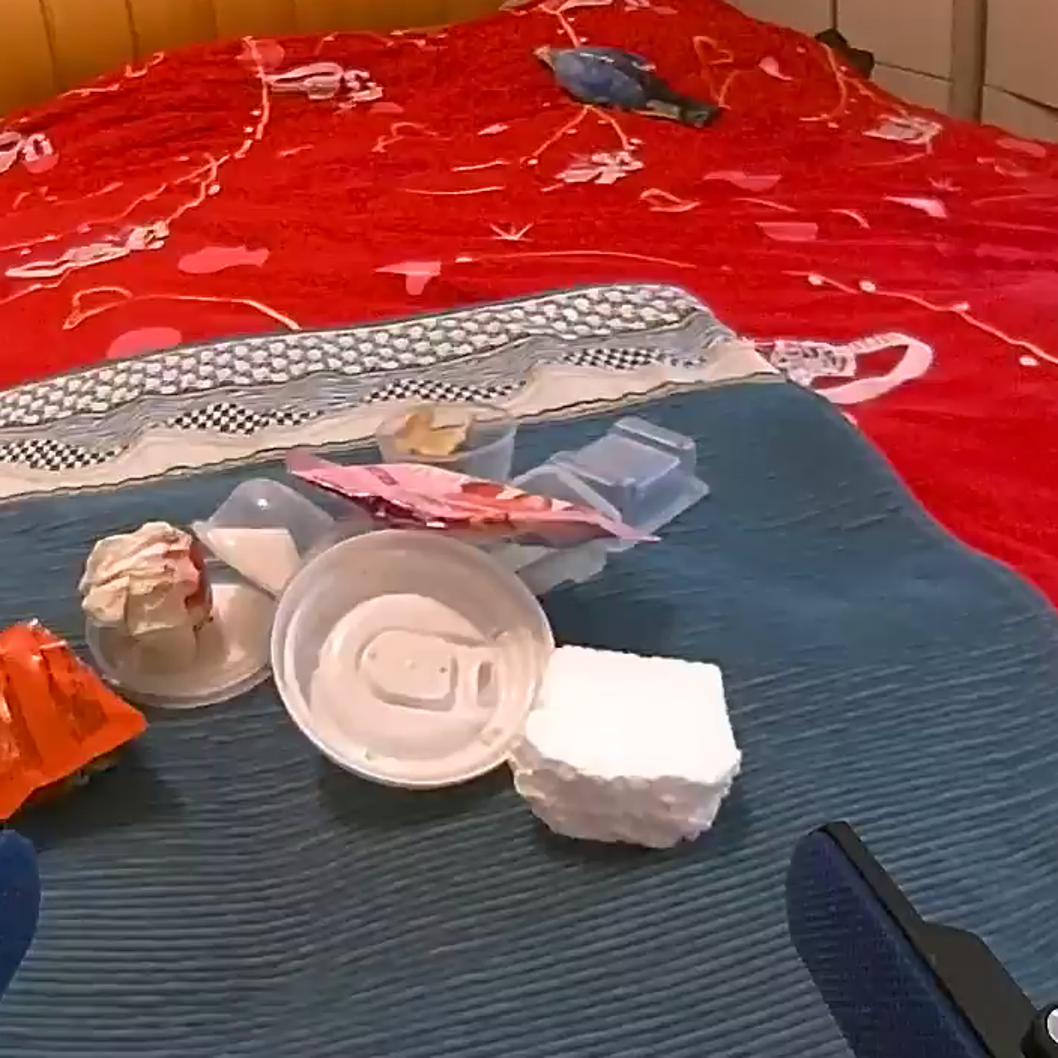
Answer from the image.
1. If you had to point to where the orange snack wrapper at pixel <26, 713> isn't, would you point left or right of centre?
Right.
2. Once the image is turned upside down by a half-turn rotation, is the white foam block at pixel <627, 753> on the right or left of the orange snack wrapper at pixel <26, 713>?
Left.
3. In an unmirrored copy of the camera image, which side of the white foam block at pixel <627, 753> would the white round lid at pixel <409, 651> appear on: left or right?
Left.
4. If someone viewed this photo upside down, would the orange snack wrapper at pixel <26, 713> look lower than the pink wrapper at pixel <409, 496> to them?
No.
